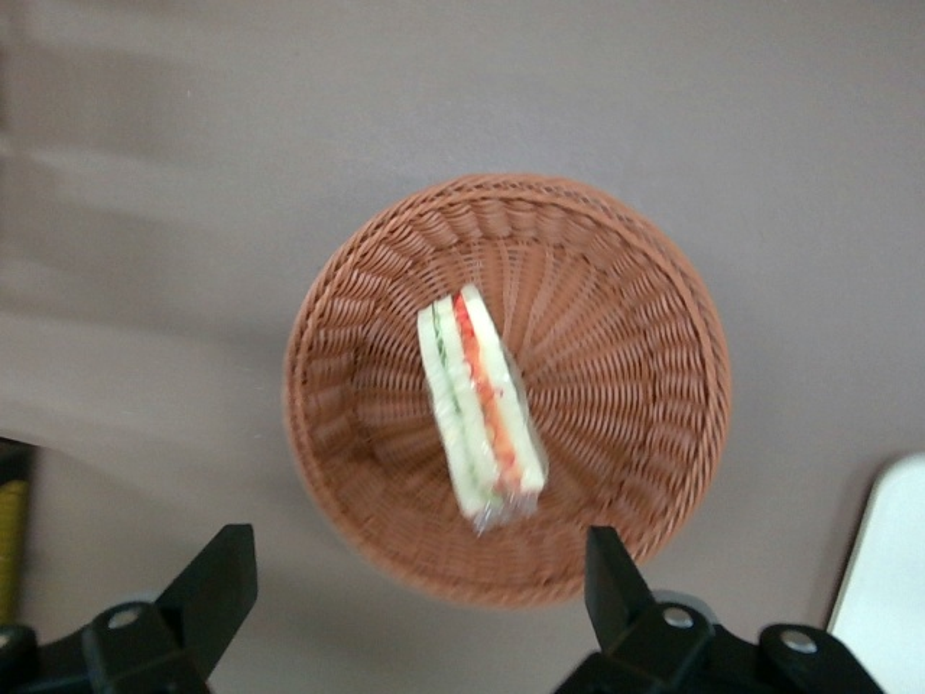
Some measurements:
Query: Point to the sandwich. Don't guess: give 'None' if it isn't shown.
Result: (480, 409)
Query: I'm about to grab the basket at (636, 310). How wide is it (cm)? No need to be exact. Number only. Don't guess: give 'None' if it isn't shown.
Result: 29
